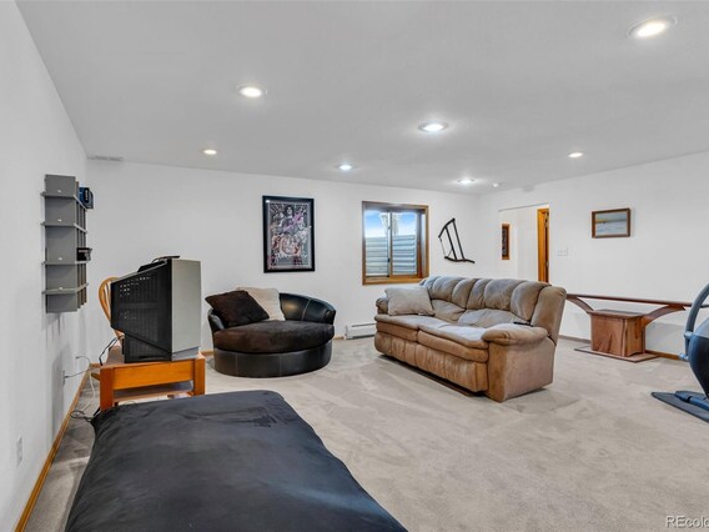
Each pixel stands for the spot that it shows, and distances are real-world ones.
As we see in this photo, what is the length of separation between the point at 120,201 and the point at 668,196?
21.0 ft

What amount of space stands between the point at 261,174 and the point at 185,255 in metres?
1.45

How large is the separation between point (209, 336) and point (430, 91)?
3.90m

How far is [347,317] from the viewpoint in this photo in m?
5.99

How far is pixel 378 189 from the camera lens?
6263 millimetres

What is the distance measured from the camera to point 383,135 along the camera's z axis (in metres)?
3.67

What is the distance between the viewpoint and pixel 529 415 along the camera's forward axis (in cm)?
307

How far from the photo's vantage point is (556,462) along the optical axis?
93.0 inches

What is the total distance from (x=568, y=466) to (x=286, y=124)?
10.3ft

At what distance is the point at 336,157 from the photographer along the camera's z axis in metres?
4.48

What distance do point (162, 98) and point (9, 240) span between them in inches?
60.5

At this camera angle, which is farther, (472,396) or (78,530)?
(472,396)

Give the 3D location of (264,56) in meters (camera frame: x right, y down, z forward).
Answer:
(-0.51, -1.17, 2.20)

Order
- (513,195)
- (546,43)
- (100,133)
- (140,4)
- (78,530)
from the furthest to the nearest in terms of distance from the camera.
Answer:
(513,195), (100,133), (546,43), (140,4), (78,530)

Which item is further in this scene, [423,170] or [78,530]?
[423,170]

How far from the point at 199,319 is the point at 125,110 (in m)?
1.81

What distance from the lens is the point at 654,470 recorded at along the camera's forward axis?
2281 mm

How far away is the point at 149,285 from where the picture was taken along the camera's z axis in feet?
7.51

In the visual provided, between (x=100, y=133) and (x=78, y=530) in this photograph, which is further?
(x=100, y=133)

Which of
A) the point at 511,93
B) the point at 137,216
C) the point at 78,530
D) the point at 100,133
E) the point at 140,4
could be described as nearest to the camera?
the point at 78,530

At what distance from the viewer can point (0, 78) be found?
1568 millimetres

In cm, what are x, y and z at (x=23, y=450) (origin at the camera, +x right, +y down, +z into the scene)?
(-152, 85, 179)

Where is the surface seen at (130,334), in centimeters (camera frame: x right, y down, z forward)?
(-130, 39, 227)
